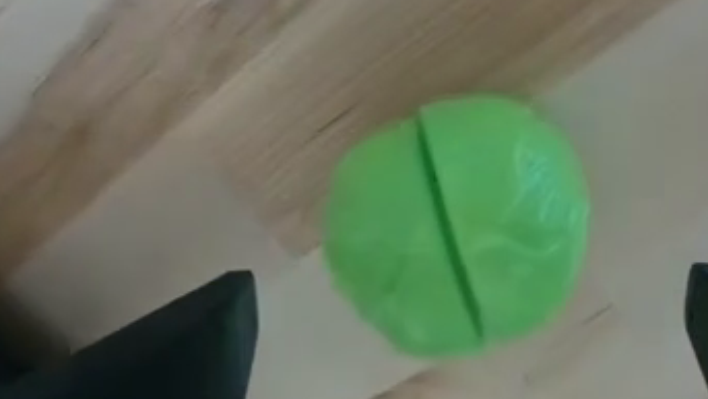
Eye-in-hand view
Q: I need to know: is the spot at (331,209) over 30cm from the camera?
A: No.
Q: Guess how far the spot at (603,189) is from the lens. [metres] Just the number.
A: 0.143
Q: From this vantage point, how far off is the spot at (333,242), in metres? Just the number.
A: 0.129
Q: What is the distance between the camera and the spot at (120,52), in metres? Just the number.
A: 0.153
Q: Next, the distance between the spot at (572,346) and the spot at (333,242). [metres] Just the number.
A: 0.073
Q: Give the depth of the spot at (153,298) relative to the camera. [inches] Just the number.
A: 7.2
